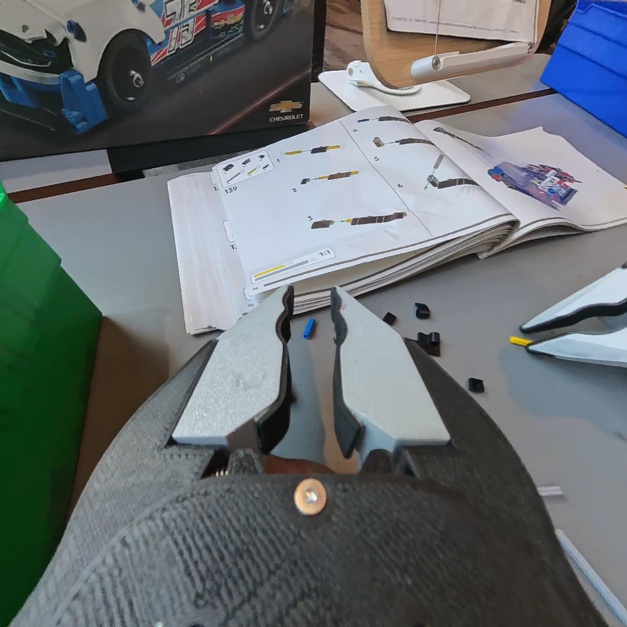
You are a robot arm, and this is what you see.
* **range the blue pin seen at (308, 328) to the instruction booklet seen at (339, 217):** 10.1 cm.
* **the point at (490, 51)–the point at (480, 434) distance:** 48.2 cm.
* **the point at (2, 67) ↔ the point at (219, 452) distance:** 38.6 cm.
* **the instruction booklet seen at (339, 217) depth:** 22.2 cm.
